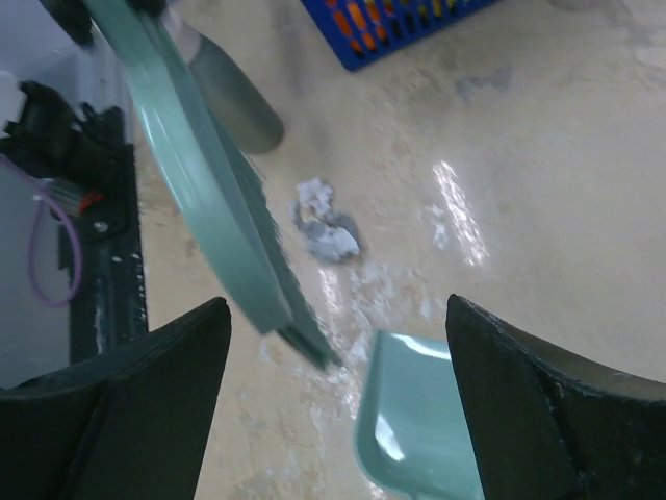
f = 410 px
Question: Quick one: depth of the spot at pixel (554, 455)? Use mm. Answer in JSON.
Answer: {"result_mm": 76}

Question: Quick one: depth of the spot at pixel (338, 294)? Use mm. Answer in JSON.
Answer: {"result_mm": 410}

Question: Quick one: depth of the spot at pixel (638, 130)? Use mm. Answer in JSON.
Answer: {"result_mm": 360}

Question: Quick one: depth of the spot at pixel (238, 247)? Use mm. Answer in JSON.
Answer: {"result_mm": 98}

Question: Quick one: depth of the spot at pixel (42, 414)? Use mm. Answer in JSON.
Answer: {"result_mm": 55}

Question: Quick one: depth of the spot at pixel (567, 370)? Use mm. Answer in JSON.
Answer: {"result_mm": 82}

